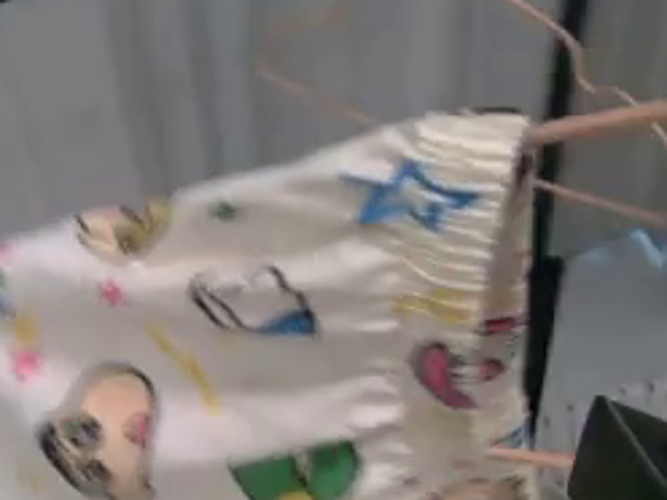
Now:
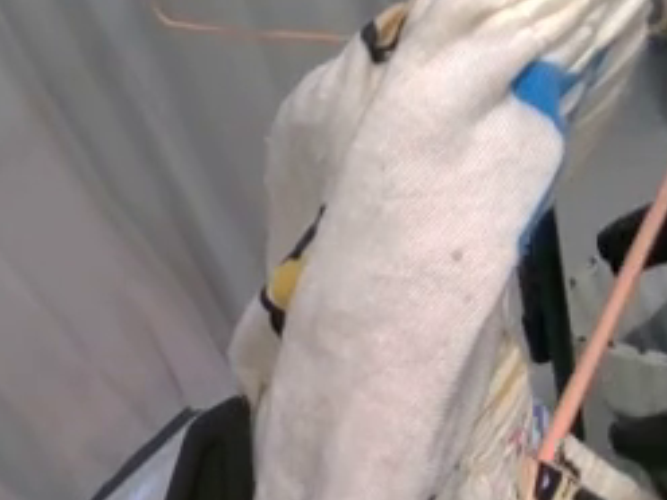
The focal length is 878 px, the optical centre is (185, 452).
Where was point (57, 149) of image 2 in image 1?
[133, 141]
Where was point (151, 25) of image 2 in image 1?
[256, 63]
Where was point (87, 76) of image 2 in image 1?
[183, 86]
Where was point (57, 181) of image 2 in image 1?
[122, 170]
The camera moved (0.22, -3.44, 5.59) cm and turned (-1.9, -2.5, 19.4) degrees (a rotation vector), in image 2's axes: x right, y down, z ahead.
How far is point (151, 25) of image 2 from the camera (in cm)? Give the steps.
Same point in image 1: (256, 63)
Lens distortion: small
With the camera's turn undone = (256, 63) rotated by (1.9, 2.5, -19.4) degrees = (155, 20)
Parallax in y = 20 - 25 = -5 px, too small to triangulate
Depth: about 132.5 cm
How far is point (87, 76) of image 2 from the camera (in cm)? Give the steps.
Same point in image 1: (183, 86)
Lens distortion: small
With the camera's turn undone = (183, 86) rotated by (1.9, 2.5, -19.4) degrees = (93, 68)
Parallax in y = 68 - 76 = -8 px, too small to triangulate
Depth: about 130.9 cm
